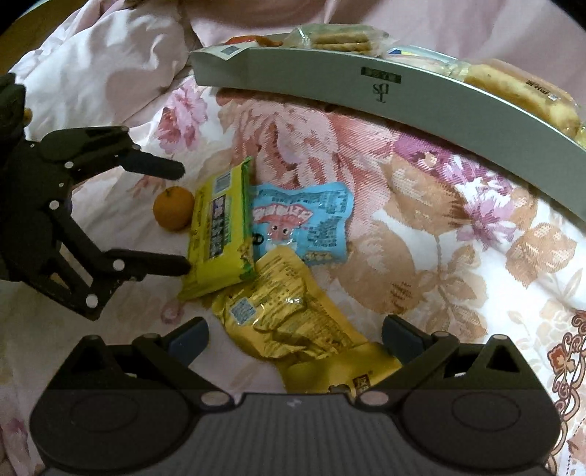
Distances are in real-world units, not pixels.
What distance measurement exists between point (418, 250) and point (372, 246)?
3.0 cm

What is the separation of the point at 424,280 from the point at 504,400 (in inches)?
4.59

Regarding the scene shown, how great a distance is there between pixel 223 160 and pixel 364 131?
0.132 m

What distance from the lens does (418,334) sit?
9.5 centimetres

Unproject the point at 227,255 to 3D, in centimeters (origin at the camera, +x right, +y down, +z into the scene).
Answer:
(-4.1, 0.0, 15.8)

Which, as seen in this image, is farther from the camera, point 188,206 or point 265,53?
point 188,206

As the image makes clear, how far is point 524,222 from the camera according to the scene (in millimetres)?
111

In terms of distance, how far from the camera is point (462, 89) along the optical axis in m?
0.096

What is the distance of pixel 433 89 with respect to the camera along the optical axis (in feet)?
0.346

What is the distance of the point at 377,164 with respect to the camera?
15.8cm

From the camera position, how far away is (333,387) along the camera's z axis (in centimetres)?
12.1

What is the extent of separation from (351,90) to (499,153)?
0.302ft

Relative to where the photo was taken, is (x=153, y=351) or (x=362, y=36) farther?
(x=362, y=36)

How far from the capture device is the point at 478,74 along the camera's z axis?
0.123 m

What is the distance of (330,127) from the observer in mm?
170

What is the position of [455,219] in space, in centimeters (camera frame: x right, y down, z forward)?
(9.5, -2.1, 14.1)

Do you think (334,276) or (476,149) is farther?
(334,276)
